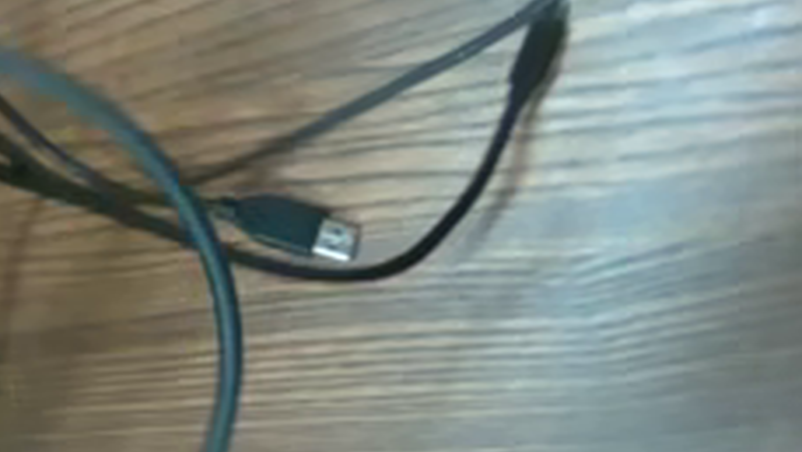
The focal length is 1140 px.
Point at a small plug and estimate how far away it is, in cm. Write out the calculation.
Location: (278, 222)
Edges: (215, 200), (355, 246)
Size in pixels = sqrt((355 - 215)^2 + (246 - 200)^2) = 147 px
Actual size ≈ 5.2 cm
Distance = focal length * actual size / size in pixels = 1140 * 5.2 / 147 = 40.3 cm
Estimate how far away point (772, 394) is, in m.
0.34
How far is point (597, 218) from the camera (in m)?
0.35
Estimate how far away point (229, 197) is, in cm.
39.8
